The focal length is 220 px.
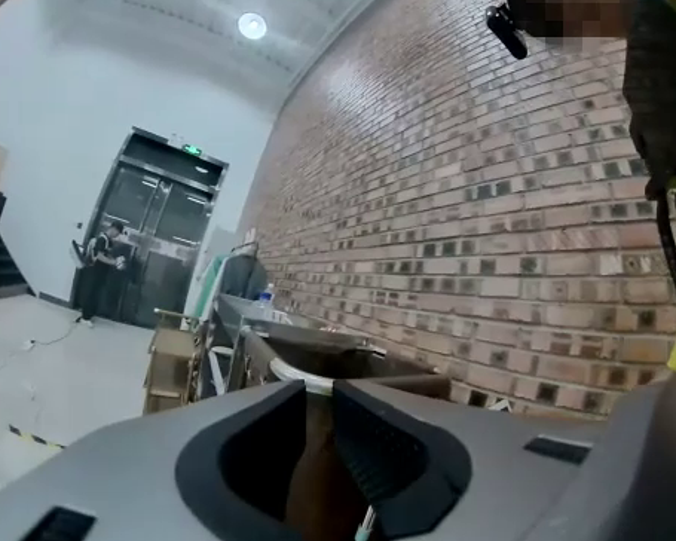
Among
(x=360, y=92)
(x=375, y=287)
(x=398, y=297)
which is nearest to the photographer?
(x=398, y=297)

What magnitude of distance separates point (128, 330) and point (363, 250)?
3975mm

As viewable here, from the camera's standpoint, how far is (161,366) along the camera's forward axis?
3.433 feet

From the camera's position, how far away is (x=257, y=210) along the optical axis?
283.6 cm

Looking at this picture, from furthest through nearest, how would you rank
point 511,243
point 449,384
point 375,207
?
point 375,207 > point 511,243 > point 449,384

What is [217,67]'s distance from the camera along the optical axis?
314.9 centimetres

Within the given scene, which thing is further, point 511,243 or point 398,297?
point 398,297

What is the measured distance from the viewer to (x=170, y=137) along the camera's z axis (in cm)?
292.8

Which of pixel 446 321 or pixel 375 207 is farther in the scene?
pixel 375 207

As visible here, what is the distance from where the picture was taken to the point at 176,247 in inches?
129.87

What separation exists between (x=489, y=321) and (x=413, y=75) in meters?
1.33

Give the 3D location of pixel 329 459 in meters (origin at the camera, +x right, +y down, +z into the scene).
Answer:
(-0.010, 0.315, 0.309)

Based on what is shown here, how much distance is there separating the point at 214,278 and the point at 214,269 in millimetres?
146

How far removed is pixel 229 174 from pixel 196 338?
323.0 cm

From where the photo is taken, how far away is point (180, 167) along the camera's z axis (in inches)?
125.54

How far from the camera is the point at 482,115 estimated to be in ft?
2.16

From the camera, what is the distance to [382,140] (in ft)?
3.59

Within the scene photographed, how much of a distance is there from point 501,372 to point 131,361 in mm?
3191

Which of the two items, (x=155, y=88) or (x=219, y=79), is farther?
(x=219, y=79)

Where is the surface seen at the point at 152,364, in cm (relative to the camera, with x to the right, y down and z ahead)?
(-108.0, 56.7, 101.5)

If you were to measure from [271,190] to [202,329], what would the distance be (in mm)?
1887

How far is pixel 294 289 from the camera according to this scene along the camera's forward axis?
1442 millimetres

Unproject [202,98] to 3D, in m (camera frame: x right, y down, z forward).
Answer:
(-2.486, -3.237, 3.128)
